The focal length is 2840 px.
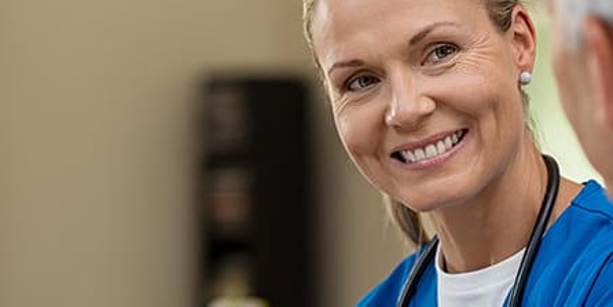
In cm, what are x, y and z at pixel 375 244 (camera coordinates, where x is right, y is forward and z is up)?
(25, 1017, -32)

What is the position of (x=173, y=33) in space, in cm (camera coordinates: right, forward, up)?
(-51, 1086, 46)

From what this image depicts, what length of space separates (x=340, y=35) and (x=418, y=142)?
0.14m

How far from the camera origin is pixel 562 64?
1382 mm

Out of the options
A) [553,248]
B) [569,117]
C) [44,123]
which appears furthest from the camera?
[44,123]

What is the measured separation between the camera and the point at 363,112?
242cm

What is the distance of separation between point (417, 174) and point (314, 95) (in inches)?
331

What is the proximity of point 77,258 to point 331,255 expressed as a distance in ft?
3.17

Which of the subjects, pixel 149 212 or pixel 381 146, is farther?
pixel 149 212

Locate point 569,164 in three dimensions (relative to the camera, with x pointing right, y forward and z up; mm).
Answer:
(258, 2791, -11)

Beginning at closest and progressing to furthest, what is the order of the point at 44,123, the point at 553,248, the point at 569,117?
the point at 569,117 → the point at 553,248 → the point at 44,123

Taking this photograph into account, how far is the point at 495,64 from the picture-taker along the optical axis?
248 centimetres

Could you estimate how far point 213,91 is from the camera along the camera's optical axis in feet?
34.6

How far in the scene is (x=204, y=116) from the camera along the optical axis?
34.8 ft

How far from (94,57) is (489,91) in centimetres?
818

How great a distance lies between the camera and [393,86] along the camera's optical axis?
7.86 ft

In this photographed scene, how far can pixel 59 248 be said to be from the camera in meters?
10.5

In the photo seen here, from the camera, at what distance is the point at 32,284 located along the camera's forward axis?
34.0 feet

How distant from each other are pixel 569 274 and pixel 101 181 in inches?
329

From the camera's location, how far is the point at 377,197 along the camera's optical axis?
9839 mm

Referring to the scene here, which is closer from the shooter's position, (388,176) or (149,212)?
(388,176)

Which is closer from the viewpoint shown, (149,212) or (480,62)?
(480,62)

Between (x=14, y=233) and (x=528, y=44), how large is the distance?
308 inches
